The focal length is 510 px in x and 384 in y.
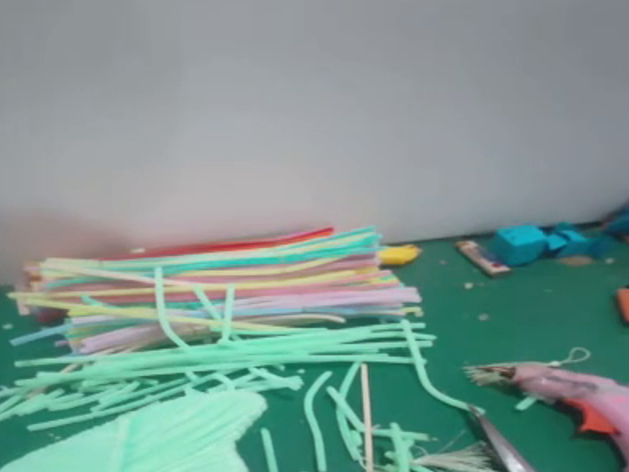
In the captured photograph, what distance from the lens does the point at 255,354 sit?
0.405 metres

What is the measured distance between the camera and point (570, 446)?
1.218 feet

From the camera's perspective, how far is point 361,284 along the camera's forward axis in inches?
19.06

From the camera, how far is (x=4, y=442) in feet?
0.967

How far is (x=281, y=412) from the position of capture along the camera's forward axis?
358 millimetres

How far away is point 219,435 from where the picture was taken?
239mm

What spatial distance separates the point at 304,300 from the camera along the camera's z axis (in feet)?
1.513

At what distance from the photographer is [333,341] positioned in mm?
433
